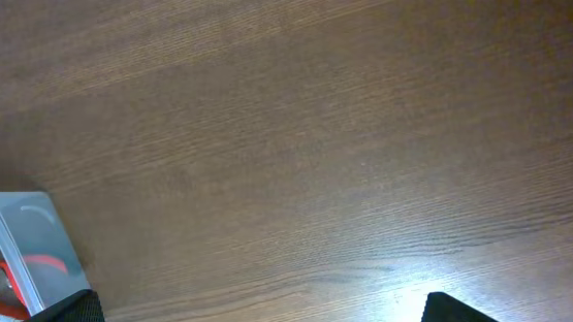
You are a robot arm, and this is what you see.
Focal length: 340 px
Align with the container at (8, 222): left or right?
left

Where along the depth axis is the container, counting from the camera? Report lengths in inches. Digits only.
11.0

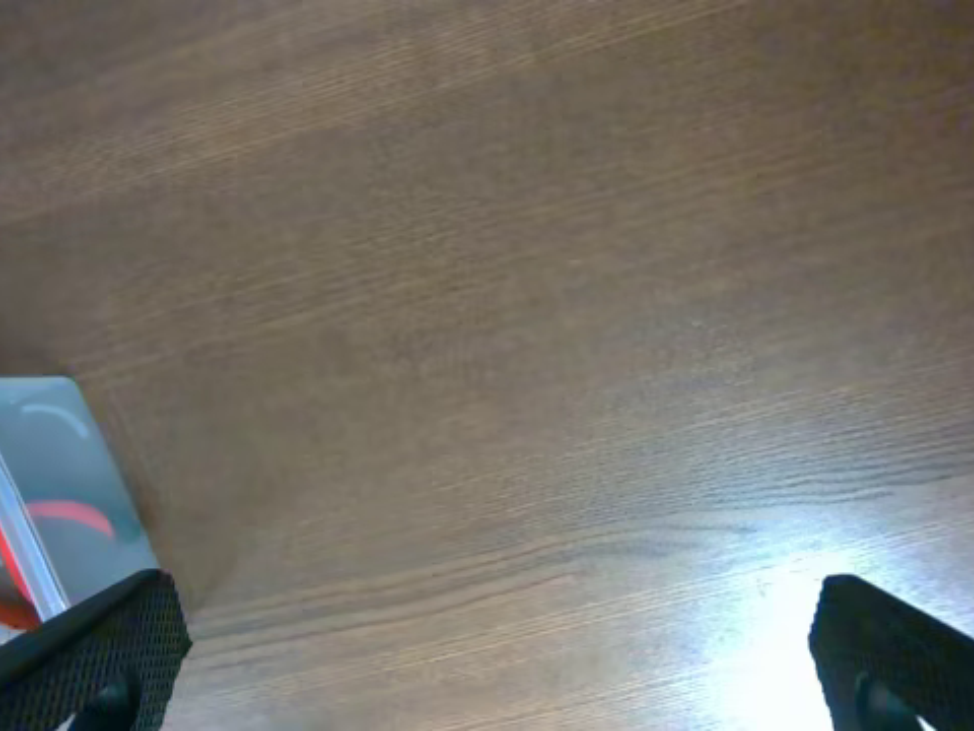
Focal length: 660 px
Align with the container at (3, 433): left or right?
left

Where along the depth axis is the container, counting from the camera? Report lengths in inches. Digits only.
11.3

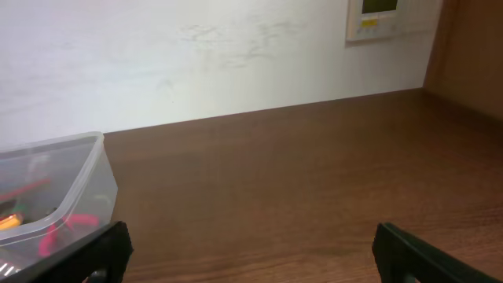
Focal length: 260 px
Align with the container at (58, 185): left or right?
left

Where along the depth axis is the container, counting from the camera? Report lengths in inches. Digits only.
15.1

